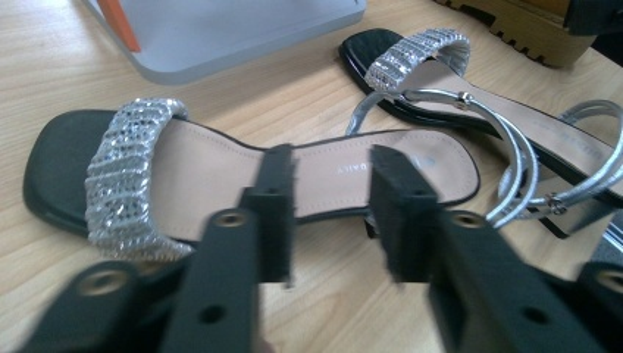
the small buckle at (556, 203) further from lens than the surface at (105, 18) no
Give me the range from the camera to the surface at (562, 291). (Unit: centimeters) 6.4 cm
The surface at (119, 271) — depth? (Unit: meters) 0.062 m
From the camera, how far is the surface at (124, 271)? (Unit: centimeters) 6.2 cm
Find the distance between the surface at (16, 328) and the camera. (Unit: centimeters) 13.9 cm
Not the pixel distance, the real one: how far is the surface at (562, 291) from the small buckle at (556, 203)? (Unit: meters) 0.159 m
